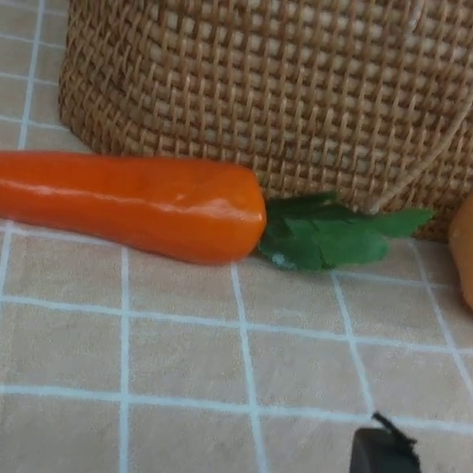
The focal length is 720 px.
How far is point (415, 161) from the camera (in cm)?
31.3
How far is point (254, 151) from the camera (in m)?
0.312
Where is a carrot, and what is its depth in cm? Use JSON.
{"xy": [182, 209], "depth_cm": 29.7}
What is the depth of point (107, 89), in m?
0.326
